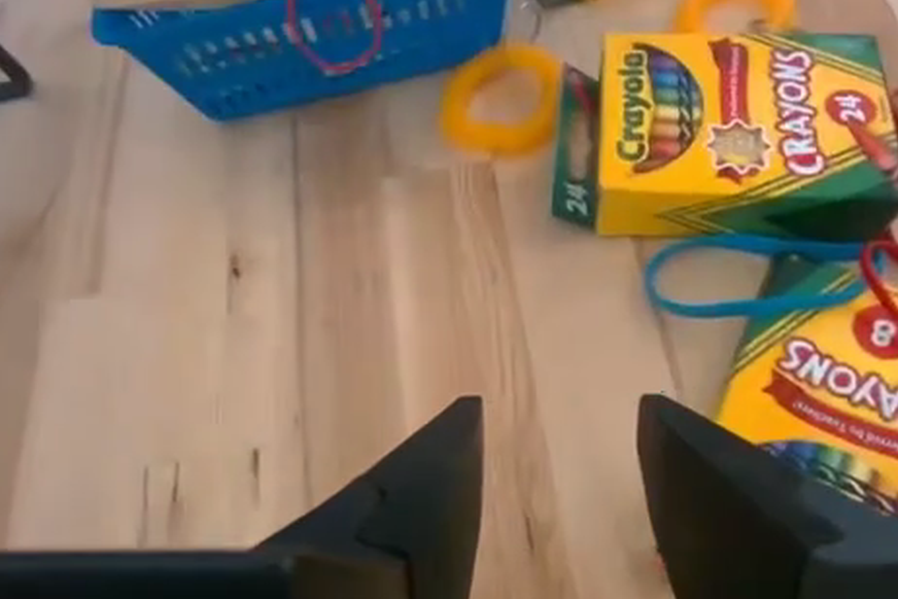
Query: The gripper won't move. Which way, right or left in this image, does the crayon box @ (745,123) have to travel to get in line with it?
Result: Left
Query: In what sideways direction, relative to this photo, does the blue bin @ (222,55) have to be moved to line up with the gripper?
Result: Right
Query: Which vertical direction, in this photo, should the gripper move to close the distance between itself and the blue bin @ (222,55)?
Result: Up
